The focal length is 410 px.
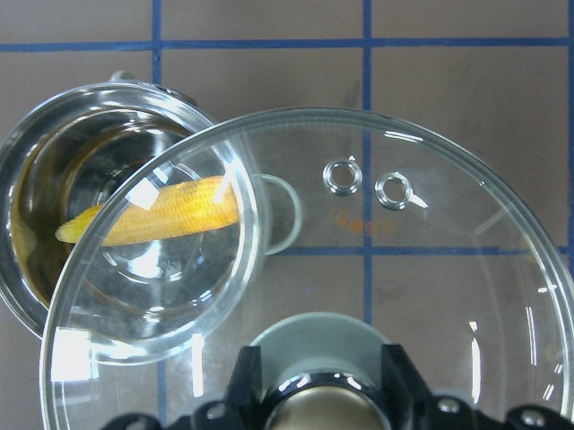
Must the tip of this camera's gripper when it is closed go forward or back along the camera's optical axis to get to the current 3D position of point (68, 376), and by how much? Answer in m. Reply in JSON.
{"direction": "forward", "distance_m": 0.029}

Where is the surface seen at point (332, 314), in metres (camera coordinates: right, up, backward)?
(0.015, -0.038, -0.153)

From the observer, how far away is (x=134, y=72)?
0.475 meters

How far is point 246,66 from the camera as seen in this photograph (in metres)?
0.472

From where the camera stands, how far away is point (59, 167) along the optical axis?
0.390 m

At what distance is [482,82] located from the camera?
46.8cm

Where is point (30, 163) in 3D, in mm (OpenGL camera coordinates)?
(-232, 43, -366)

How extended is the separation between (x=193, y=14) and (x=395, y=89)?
9.62 inches

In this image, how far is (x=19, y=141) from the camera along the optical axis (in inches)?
13.83

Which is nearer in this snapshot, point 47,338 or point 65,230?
point 47,338

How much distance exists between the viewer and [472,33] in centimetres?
46.6

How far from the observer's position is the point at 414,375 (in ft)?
0.424

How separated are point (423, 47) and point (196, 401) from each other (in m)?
0.428

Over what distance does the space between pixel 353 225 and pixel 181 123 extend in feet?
0.737

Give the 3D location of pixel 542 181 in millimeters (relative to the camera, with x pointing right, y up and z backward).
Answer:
(286, 35, -473)

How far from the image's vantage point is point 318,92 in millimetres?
472

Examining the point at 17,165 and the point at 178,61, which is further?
the point at 178,61

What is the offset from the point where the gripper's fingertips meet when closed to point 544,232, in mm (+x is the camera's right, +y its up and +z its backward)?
(98, 51, -19)

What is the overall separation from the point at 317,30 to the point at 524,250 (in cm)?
36.8

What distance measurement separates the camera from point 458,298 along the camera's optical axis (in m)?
0.484

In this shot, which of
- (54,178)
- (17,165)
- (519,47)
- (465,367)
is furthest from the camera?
(465,367)

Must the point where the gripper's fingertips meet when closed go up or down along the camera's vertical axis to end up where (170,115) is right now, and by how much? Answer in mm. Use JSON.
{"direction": "up", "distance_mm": 143}

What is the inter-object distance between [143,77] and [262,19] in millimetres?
151

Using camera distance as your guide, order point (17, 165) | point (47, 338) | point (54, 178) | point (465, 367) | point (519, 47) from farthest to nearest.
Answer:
point (465, 367), point (519, 47), point (54, 178), point (17, 165), point (47, 338)

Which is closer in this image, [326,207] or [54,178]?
[54,178]

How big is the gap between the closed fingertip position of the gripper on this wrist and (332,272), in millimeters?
330

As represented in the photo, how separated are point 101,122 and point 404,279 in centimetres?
35.9
